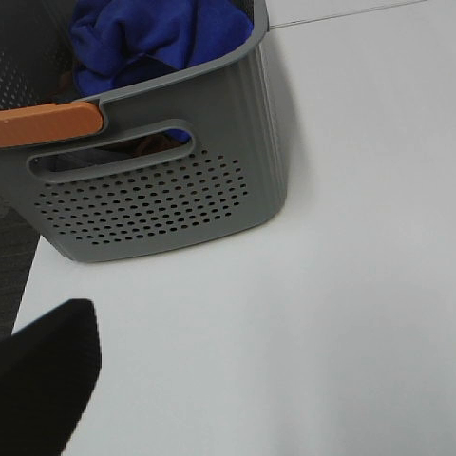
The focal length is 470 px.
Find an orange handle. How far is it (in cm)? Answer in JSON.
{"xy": [38, 124], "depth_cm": 30.0}
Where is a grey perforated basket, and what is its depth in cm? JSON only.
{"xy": [153, 199], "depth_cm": 38.6}
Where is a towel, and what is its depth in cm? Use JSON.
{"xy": [153, 39], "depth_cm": 54.5}
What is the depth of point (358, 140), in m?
0.516
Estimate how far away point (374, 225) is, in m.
0.439
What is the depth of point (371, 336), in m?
0.370
